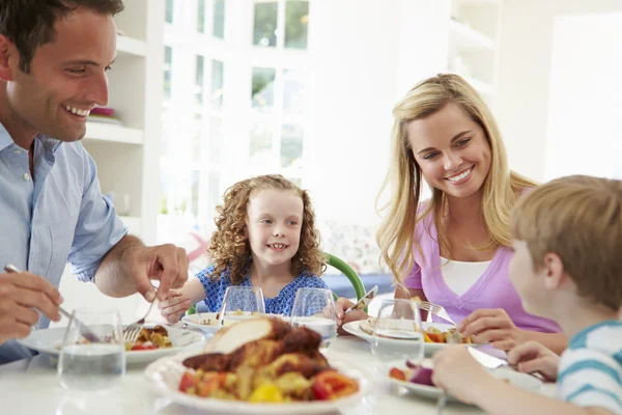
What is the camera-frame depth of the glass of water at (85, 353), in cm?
92.6
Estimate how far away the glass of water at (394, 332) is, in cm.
110.5
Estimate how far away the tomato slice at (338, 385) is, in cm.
86.5
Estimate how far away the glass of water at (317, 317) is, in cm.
128.6
